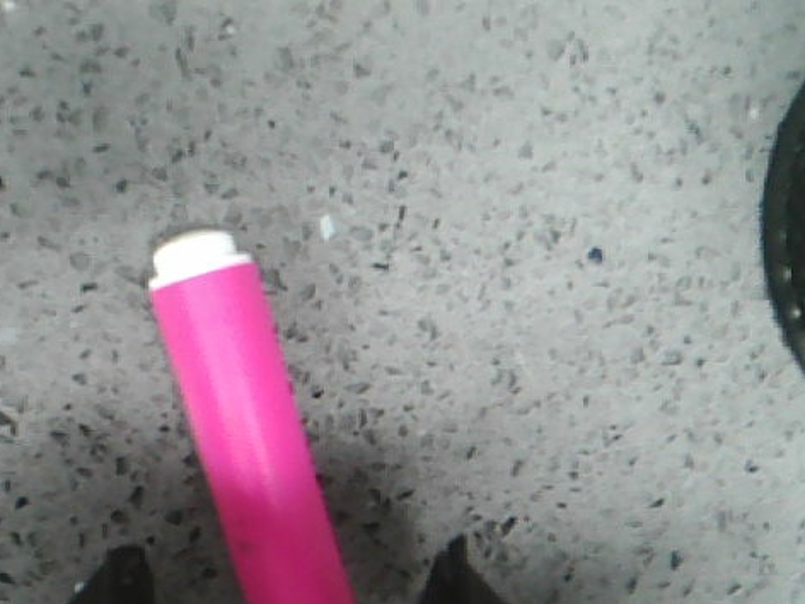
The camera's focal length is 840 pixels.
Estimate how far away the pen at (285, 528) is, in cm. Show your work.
Physical size ≈ 1.5 cm
Endpoints: (229, 546), (328, 516)
Size in the image = √((328 − 229)² + (546 − 516)²) = 103 px
Depth = focal length × physical size / size in the image = 840 × 1.5 / 103 = 12.2 cm
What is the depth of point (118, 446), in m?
0.126
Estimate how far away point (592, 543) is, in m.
0.140
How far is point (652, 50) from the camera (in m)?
0.141
